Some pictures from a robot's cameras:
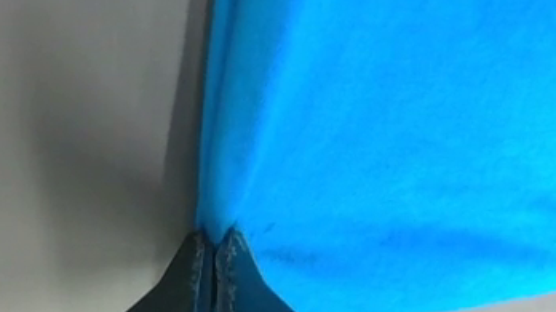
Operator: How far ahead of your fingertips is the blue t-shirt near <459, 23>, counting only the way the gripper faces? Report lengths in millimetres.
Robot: Close to 35 millimeters.
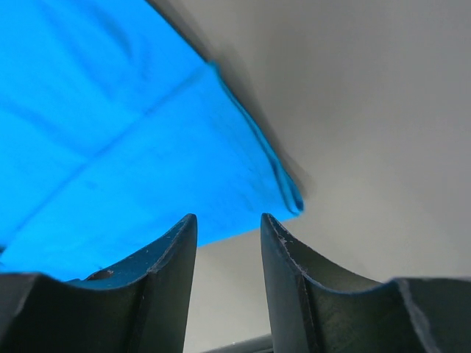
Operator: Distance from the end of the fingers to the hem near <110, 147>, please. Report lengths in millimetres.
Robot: The fingertips are 131 millimeters from the hem near <110, 147>.
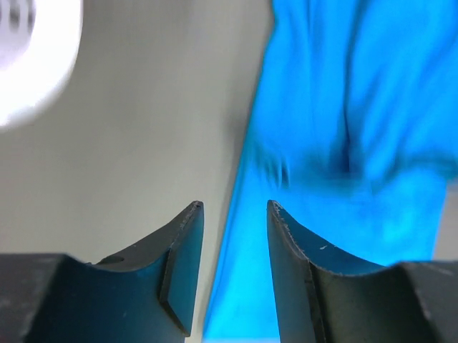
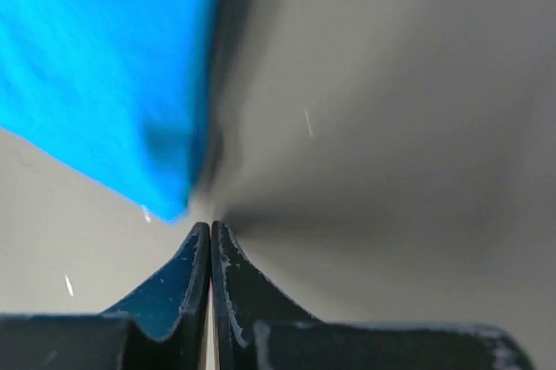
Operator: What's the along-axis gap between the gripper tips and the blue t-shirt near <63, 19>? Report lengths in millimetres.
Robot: Around 50 millimeters forward.
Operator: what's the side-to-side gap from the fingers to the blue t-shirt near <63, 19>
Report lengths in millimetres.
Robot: Should be 48 millimeters to the left.
